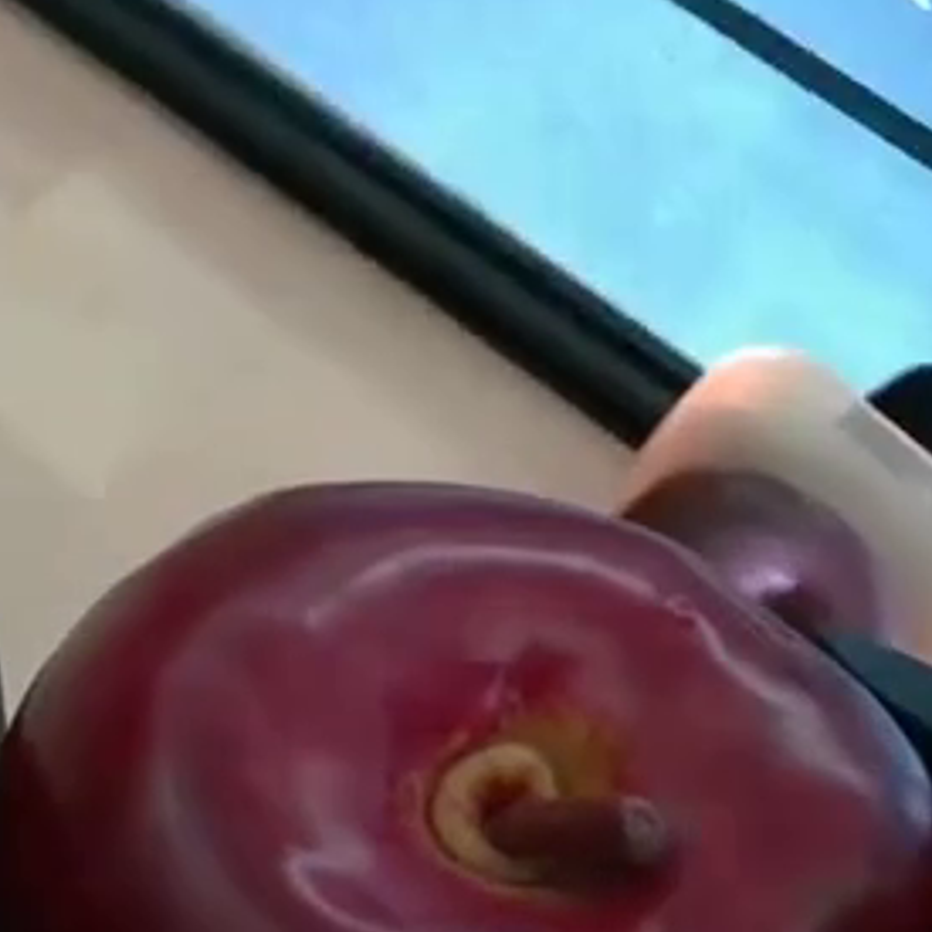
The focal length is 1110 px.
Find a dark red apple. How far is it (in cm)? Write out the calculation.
Position in the image: (771, 540)
Edge pixels: (669, 474), (884, 617)
Apparent size = sqrt((884 - 669)^2 + (617 - 474)^2) = 258 px
Actual size: about 4.9 cm
Depth = focal length * actual size / apparent size = 1110 * 4.9 / 258 = 21.1 cm
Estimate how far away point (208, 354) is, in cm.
28.5
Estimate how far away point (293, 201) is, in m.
0.307
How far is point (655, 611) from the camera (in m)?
0.081
